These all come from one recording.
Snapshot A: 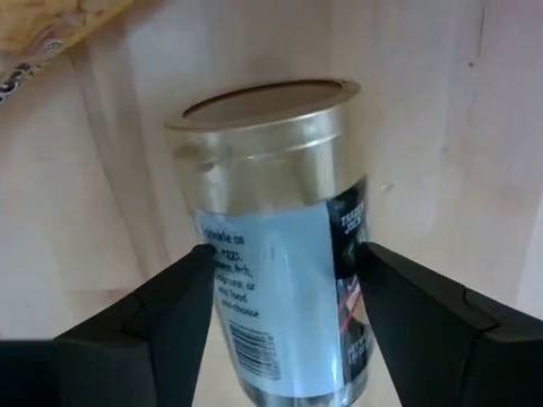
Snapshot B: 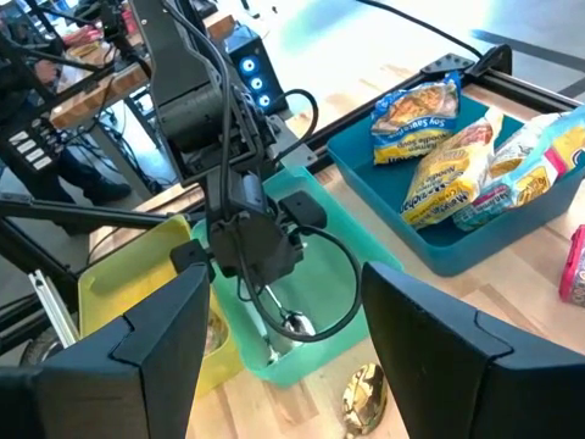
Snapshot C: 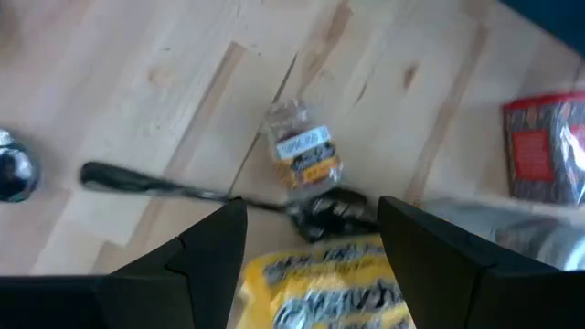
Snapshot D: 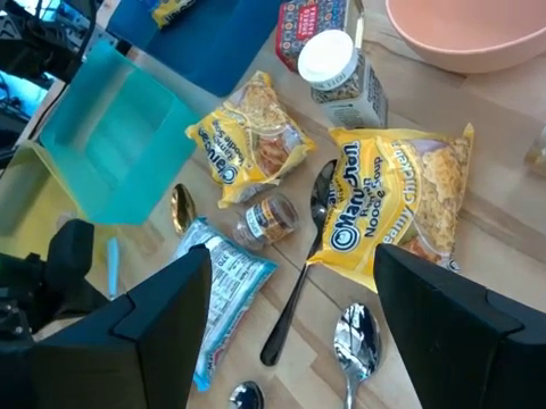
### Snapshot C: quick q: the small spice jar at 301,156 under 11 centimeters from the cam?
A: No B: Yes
A: No

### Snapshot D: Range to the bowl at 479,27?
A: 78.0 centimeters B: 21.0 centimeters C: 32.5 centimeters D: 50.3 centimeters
C: 32.5 centimeters

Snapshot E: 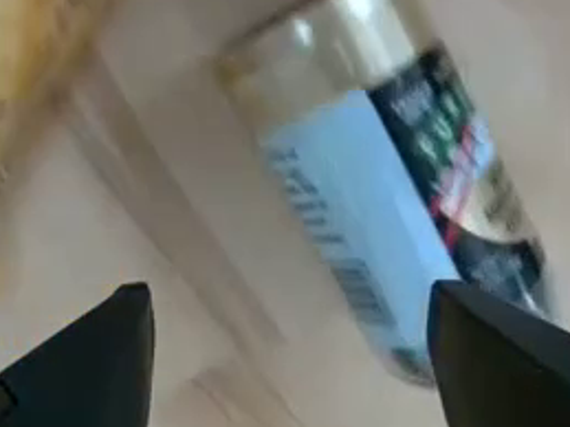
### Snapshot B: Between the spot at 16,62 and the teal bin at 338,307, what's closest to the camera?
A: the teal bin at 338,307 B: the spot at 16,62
A: the teal bin at 338,307

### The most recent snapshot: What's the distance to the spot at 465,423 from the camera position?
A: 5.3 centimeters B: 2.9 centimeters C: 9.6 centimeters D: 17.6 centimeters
C: 9.6 centimeters

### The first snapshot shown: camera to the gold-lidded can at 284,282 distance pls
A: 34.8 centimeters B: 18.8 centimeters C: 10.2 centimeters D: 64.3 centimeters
C: 10.2 centimeters

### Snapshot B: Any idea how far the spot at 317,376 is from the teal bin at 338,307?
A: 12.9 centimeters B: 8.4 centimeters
B: 8.4 centimeters

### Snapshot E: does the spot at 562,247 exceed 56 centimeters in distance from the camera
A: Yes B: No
B: No

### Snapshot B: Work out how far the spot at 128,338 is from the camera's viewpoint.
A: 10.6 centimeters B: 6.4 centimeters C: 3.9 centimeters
B: 6.4 centimeters

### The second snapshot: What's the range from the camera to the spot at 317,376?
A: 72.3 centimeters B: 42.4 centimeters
B: 42.4 centimeters

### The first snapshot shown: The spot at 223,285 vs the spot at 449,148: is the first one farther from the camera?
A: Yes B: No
B: No

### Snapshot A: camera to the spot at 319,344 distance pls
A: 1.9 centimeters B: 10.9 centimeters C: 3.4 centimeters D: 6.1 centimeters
B: 10.9 centimeters

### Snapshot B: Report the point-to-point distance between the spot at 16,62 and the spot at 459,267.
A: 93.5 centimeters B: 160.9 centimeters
B: 160.9 centimeters

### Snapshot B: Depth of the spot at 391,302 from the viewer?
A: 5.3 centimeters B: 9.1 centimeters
B: 9.1 centimeters

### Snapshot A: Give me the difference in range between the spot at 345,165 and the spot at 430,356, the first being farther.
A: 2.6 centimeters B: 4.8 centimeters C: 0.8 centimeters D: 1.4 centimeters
A: 2.6 centimeters

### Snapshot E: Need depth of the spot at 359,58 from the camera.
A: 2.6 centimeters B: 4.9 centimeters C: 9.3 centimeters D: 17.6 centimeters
D: 17.6 centimeters

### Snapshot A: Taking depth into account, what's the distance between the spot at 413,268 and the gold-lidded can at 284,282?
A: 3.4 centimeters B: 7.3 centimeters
A: 3.4 centimeters

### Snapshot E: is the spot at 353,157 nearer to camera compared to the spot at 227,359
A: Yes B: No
A: Yes

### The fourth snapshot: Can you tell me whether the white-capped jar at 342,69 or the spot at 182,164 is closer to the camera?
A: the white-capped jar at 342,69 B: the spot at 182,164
A: the white-capped jar at 342,69

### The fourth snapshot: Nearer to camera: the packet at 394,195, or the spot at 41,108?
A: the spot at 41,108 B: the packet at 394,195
B: the packet at 394,195

